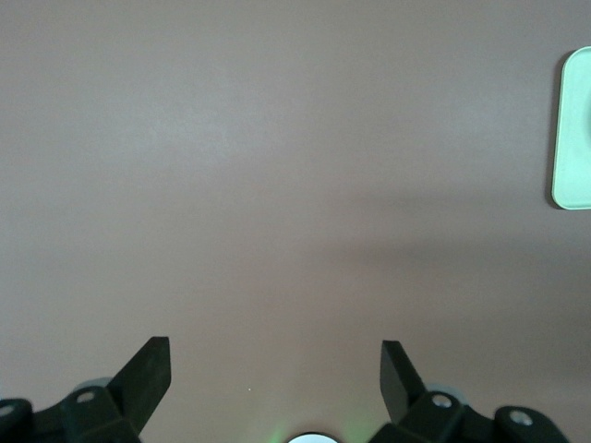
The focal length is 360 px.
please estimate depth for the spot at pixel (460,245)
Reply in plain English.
Estimated at 648mm.
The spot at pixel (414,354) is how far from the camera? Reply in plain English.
Maybe 687mm.
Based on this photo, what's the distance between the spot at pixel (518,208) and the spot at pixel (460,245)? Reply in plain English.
I'd say 120mm.
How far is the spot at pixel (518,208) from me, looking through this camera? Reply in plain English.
Around 632mm.
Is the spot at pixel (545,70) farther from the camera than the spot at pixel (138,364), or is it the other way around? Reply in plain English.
The spot at pixel (545,70) is the more distant one.
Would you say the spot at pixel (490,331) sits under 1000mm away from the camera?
yes
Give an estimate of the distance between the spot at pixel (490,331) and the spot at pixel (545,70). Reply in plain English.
About 470mm.
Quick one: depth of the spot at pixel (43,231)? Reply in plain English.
It's about 665mm away.
